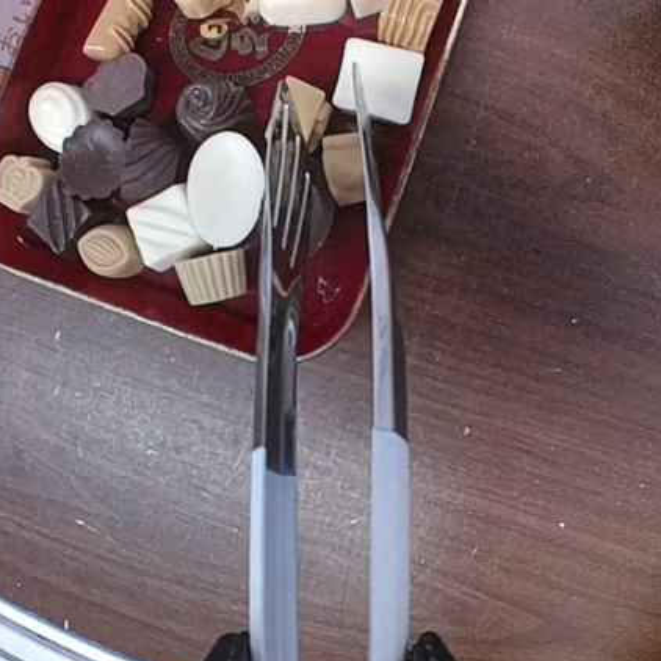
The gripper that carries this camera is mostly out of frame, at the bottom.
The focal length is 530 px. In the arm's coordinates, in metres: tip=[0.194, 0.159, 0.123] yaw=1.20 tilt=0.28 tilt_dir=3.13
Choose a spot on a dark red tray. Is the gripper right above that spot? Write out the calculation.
Dark red tray: pixel (50, 55)
Going straight down, the gripper lands at: (329, 656)
Offset right in the image ≈ -0.125 m
Offset up in the image ≈ 0.178 m
Image right, in the arm's axes = (cos(yaw), sin(yaw)) = (cos(1.20), sin(1.20)) = (0.362, 0.932)
Image up, in the arm's axes = (-sin(yaw), cos(yaw)) = (-0.932, 0.362)
Move = offset right × image right + offset up × image up = -0.125 × (0.362, 0.932) + 0.178 × (-0.932, 0.362) = (-0.211, -0.052) m
Goal = tip + move = (0.194, 0.159) + (-0.211, -0.052) = (-0.017, 0.107) m
Distance to move = √((-0.211)² + (-0.052)²) = 0.217 m
Lined up (within 0.02 m)? 0.217 ≥ 0.02, so no
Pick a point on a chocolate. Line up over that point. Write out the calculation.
Chocolate: pixel (91, 160)
Going straight down, the gripper lands at: (329, 656)
Offset right in the image ≈ -0.093 m
Offset up in the image ≈ 0.120 m
Image right, in the arm's axes = (cos(yaw), sin(yaw)) = (cos(1.20), sin(1.20)) = (0.362, 0.932)
Image up, in the arm's axes = (-sin(yaw), cos(yaw)) = (-0.932, 0.362)
Move = offset right × image right + offset up × image up = -0.093 × (0.362, 0.932) + 0.120 × (-0.932, 0.362) = (-0.146, -0.043) m
Goal = tip + move = (0.194, 0.159) + (-0.146, -0.043) = (0.048, 0.116) m
Distance to move = √((-0.146)² + (-0.043)²) = 0.152 m
Already lined up (within 0.02 m)? 0.152 ≥ 0.02, so no
